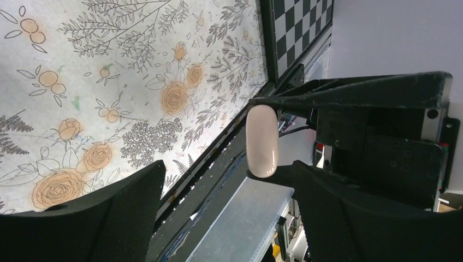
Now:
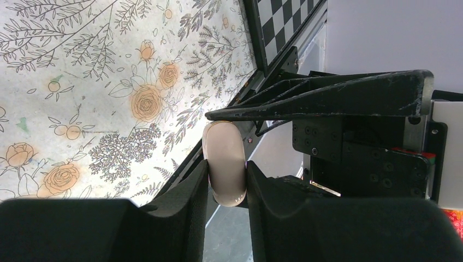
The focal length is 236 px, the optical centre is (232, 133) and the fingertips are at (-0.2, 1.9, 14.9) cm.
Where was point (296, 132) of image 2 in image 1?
[321, 126]
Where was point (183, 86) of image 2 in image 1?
[205, 87]
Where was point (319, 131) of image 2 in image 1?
[344, 124]
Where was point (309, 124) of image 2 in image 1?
[335, 119]
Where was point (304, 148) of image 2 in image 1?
[327, 140]
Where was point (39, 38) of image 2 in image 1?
[100, 30]
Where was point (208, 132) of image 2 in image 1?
[249, 112]
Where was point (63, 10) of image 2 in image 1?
[121, 9]
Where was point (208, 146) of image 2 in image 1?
[249, 123]
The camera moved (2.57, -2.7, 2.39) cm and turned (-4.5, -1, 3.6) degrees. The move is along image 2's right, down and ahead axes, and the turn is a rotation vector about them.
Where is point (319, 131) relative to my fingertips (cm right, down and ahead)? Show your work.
In image 1: (344, 124)
Lens distortion: small
Corrected for the turn = (344, 124) rotated by (4.5, 1, -3.6) degrees = (349, 98)
Shift in y = 98 - 131 = -33 px
Pixels from centre = 98 - 133 = -35 px
Depth = (focal length * move down - pixels from centre * move ahead) / shift = (236 * (-2.7) - (-35) * 2.39) / (-33) = (-637.2 - (-83.65)) / (-33) = -553.55 / (-33) = 16.8 cm
Right of the camera = (x - centre x) * depth / focal length = (319 - 232) * 16.8 / 236 = 6.2 cm
Down from the camera = (y - centre y) * depth / focal length = (131 - 133) * 16.8 / 236 = -0.1 cm
Offset = (right, down, depth) - fingertips = (6.2, -0.1, 16.8) - (-0.2, 1.9, 14.9) = (6.4, -2.0, 1.9) cm
Would the fingertips close on that exact spot? no
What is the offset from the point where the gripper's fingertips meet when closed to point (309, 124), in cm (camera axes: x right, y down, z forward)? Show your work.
In image 1: (335, 119)
Lens distortion: small
Corrected for the turn = (335, 119) rotated by (4.5, 1, -3.6) degrees = (339, 93)
Shift in y = 93 - 124 = -31 px
Pixels from centre = 93 - 133 = -40 px
Depth = (focal length * move down - pixels from centre * move ahead) / shift = (236 * (-2.7) - (-40) * 2.39) / (-31) = (-637.2 - (-95.6)) / (-31) = -541.6 / (-31) = 17.5 cm
Right of the camera = (x - centre x) * depth / focal length = (309 - 232) * 17.5 / 236 = 5.7 cm
Down from the camera = (y - centre y) * depth / focal length = (124 - 133) * 17.5 / 236 = -0.7 cm
Offset = (right, down, depth) - fingertips = (5.7, -0.7, 17.5) - (-0.2, 1.9, 14.9) = (5.9, -2.6, 2.6) cm
Would the fingertips close on that exact spot? no
